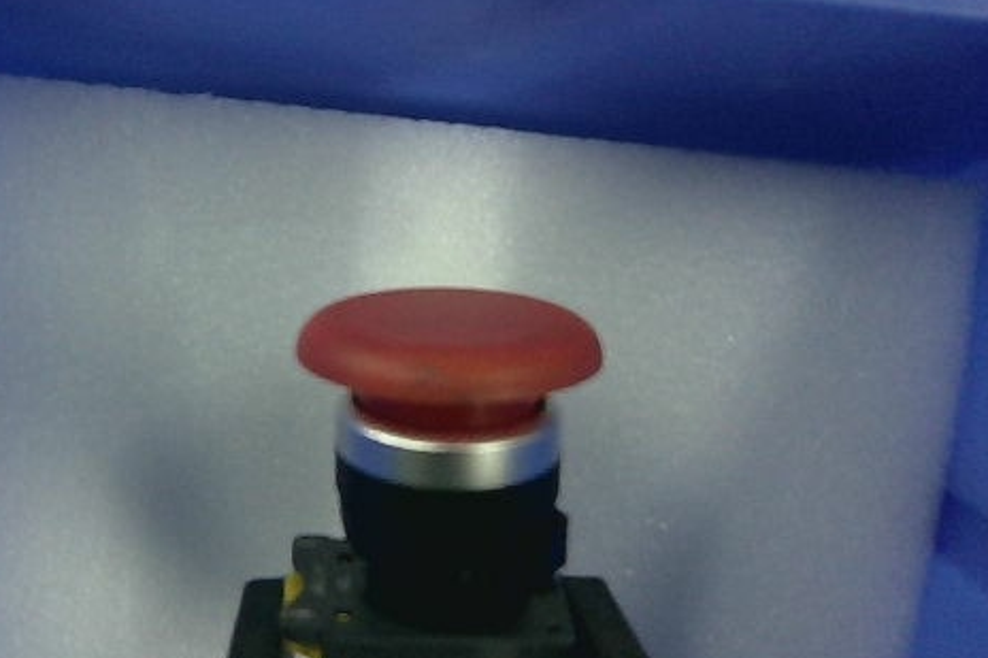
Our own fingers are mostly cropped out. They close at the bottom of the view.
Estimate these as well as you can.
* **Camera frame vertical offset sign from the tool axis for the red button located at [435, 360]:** up
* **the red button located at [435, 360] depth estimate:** 0.126 m
